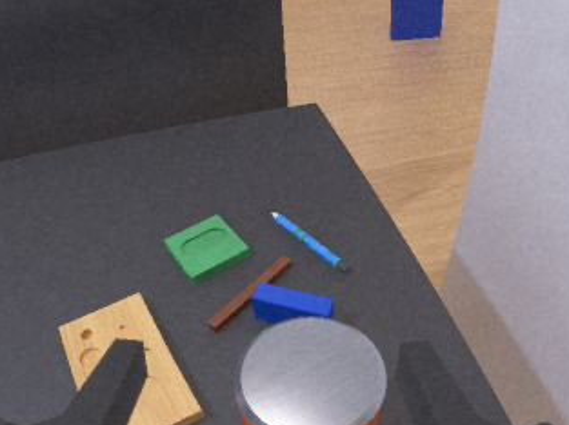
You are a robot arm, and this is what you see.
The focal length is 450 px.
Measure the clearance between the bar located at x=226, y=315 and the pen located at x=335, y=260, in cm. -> 3
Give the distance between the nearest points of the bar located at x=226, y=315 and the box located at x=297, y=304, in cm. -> 1
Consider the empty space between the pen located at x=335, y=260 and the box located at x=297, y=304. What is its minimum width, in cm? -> 5
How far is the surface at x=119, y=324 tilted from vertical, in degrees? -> 90
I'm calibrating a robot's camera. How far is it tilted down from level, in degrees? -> 41
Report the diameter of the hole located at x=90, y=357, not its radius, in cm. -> 2
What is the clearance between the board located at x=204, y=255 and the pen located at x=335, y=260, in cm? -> 4
